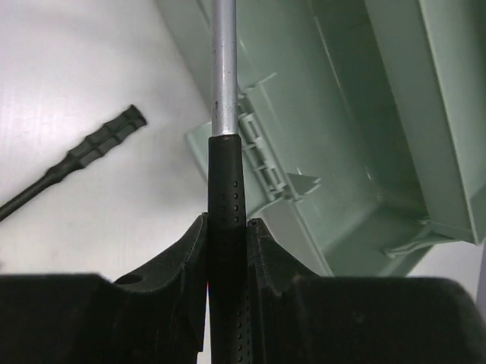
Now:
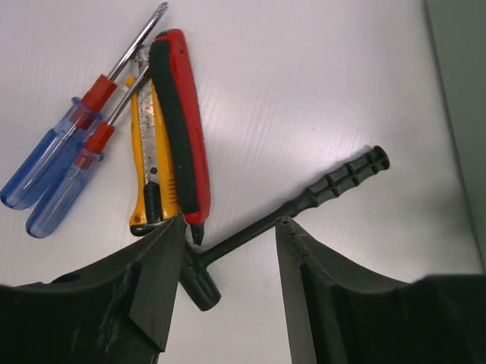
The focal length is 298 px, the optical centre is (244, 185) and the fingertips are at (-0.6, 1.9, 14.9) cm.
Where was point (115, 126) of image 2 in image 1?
out of view
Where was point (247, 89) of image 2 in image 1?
out of view
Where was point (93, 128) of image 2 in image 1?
out of view
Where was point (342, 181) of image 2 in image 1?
[104, 141]
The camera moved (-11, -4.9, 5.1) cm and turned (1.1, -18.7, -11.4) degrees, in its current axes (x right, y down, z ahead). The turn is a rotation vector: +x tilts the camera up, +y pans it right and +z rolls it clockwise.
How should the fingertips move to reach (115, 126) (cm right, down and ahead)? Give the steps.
Same point in image 1: out of view, so can't triangulate
Estimated depth: about 23.4 cm
Right of the camera = (x - centre x) * depth / focal length = (115 - 244) * 23.4 / 298 = -10.1 cm
Down from the camera = (y - centre y) * depth / focal length = (126 - 185) * 23.4 / 298 = -4.6 cm
From the fingertips = (right, down, depth) - fingertips = (-10.1, -4.6, 23.4) - (-0.6, 1.9, 14.9) = (-9.5, -6.5, 8.5) cm
Is that point where the fingertips would close? no
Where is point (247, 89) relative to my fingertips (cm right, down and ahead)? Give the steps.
Same point in image 1: out of view, so can't triangulate
Estimated depth: about 24.3 cm
Right of the camera = (x - centre x) * depth / focal length = (247 - 244) * 24.3 / 298 = 0.2 cm
Down from the camera = (y - centre y) * depth / focal length = (89 - 185) * 24.3 / 298 = -7.8 cm
From the fingertips = (right, down, depth) - fingertips = (0.2, -7.8, 24.3) - (-0.6, 1.9, 14.9) = (0.8, -9.7, 9.4) cm
Is that point where the fingertips would close? no
